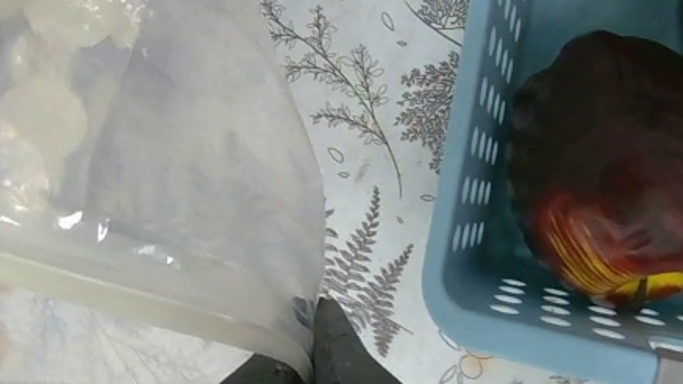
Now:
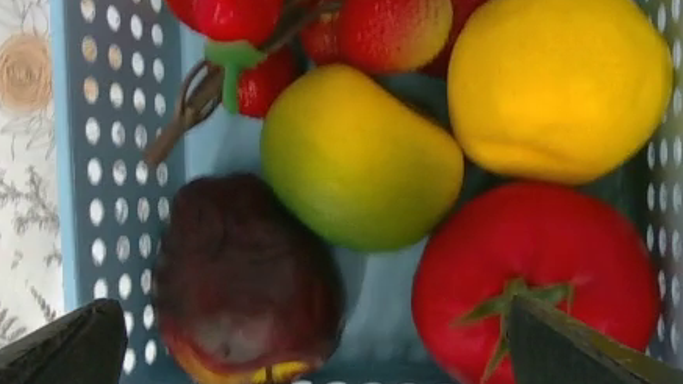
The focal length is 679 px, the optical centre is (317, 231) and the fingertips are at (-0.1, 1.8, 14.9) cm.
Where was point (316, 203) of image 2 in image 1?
out of view
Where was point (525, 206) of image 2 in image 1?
out of view
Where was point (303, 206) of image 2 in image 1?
out of view
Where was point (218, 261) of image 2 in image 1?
[653, 127]
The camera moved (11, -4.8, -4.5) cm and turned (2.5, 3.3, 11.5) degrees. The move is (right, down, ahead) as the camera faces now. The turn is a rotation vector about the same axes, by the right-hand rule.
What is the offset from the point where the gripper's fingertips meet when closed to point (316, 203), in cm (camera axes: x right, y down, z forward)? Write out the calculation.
In image 1: out of view, so can't triangulate
Depth by eye ≈ 22.8 cm
Right of the camera = (x - centre x) × depth / focal length = (316 - 317) × 22.8 / 679 = 0.0 cm
Down from the camera = (y - centre y) × depth / focal length = (203 - 231) × 22.8 / 679 = -0.9 cm
From the fingertips = (right, down, depth) - fingertips = (0.0, -0.9, 22.8) - (-0.1, 1.8, 14.9) = (0.1, -2.7, 7.9) cm
Between the fingers? no
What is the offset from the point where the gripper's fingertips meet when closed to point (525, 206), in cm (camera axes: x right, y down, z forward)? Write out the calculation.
In image 1: out of view, so can't triangulate
Depth by eye ≈ 22.2 cm
Right of the camera = (x - centre x) × depth / focal length = (525 - 317) × 22.2 / 679 = 6.8 cm
Down from the camera = (y - centre y) × depth / focal length = (206 - 231) × 22.2 / 679 = -0.8 cm
From the fingertips = (right, down, depth) - fingertips = (6.8, -0.8, 22.2) - (-0.1, 1.8, 14.9) = (6.9, -2.6, 7.3) cm
Between the fingers? no
